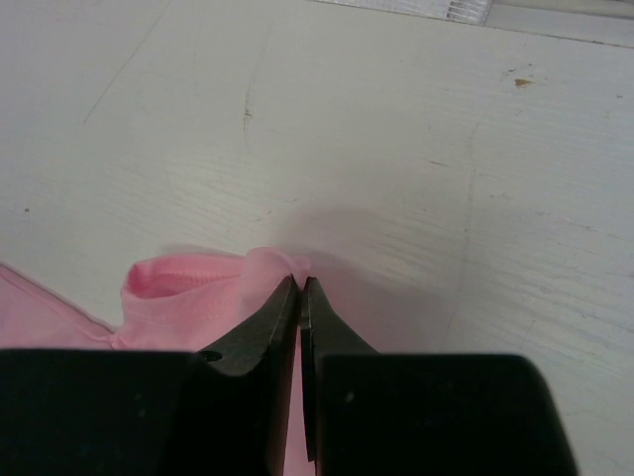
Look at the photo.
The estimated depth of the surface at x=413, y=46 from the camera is 18cm.
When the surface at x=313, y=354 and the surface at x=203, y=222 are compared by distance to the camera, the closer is the surface at x=313, y=354.
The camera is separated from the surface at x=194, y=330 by 20cm.
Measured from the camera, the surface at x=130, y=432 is 3cm away.
